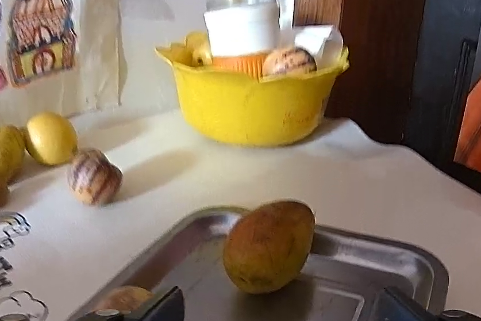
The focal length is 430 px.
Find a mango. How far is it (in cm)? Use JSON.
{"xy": [268, 246], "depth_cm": 25.2}
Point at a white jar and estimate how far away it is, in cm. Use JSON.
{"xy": [245, 28], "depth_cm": 41.8}
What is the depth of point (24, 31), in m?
0.369
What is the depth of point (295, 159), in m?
0.451
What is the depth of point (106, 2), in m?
0.424
